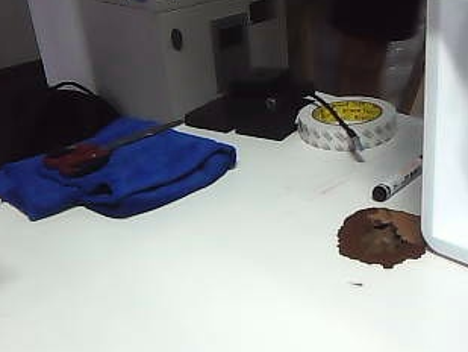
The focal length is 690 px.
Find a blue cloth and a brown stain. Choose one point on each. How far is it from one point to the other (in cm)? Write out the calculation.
Blue cloth: at (161, 169), depth ≈ 70.2 cm
Brown stain: at (383, 237), depth ≈ 60.9 cm
Gap in the image plane ≈ 22.4 cm
Depth gap = 70.2 - 60.9 = 9.3 cm
Straight-line distance = sqrt(gap in the image plane^2 + depth gap^2) = sqrt(22.4^2 + 9.3^2) = 24.3 cm
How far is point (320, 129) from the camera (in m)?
0.799
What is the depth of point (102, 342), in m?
0.508
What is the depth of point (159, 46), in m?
1.986
